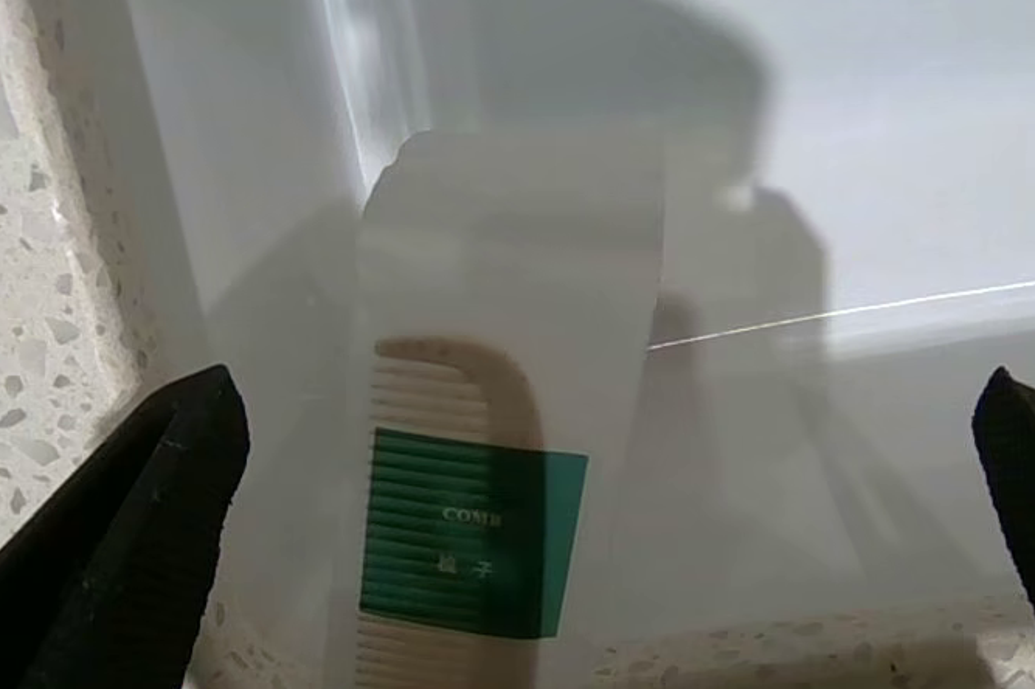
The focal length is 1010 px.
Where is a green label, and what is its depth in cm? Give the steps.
Position in the image: (470, 522)
Edge pixels: (366, 522), (571, 550)
Apparent span = √((571 − 366)² + (550 − 522)²) = 207 px
Real span ≈ 2.9 cm
Distance from the camera = focal length × real span / apparent span = 1010 × 2.9 / 207 = 14.1 cm
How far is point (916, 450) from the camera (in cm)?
20.9
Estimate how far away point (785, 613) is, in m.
0.161
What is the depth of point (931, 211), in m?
0.253
